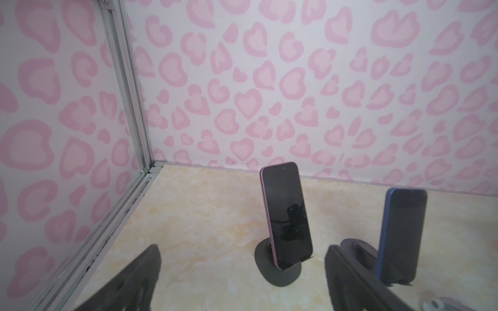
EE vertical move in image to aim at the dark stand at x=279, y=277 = Down
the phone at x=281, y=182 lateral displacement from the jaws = Right: 64 mm
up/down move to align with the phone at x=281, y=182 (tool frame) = Down: 73 mm
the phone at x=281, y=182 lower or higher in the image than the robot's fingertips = Higher
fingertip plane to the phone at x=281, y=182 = 169 mm
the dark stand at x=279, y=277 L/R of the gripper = Right
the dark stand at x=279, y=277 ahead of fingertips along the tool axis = 118 mm
